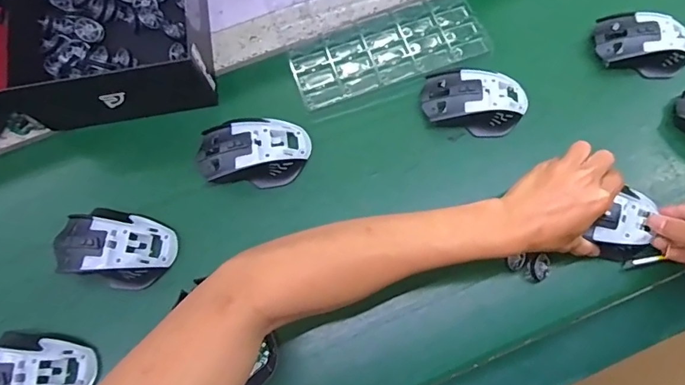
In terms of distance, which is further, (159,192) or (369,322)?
(159,192)

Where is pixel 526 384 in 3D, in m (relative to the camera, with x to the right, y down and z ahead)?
(0.175, 0.182, 0.434)

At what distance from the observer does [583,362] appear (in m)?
0.435

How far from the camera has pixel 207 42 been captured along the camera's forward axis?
1.805ft

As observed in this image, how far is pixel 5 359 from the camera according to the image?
1.428 ft

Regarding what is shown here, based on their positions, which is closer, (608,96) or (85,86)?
(85,86)

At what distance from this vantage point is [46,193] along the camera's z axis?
519 mm

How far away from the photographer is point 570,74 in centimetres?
55.3

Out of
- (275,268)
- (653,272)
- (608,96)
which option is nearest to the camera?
(275,268)

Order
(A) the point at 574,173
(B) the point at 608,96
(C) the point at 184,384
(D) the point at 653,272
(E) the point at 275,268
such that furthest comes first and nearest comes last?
(B) the point at 608,96 → (D) the point at 653,272 → (A) the point at 574,173 → (E) the point at 275,268 → (C) the point at 184,384

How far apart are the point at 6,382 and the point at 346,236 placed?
33.1 cm

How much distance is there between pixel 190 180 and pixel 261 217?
0.085 m

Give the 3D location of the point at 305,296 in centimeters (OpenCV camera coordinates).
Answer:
(-2.7, 7.8, 35.4)

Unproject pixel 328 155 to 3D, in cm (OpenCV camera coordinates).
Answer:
(-1.4, -4.0, 52.0)

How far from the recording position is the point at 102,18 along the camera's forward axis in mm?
558

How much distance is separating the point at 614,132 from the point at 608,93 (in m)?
0.048

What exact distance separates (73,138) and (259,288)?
1.066 feet

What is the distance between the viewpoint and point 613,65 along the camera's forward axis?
529 millimetres

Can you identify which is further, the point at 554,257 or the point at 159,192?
the point at 159,192

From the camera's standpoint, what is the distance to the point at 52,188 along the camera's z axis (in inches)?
20.50

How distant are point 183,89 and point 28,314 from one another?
0.270m

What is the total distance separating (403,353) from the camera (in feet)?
1.513

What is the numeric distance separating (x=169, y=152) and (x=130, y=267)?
0.429 ft
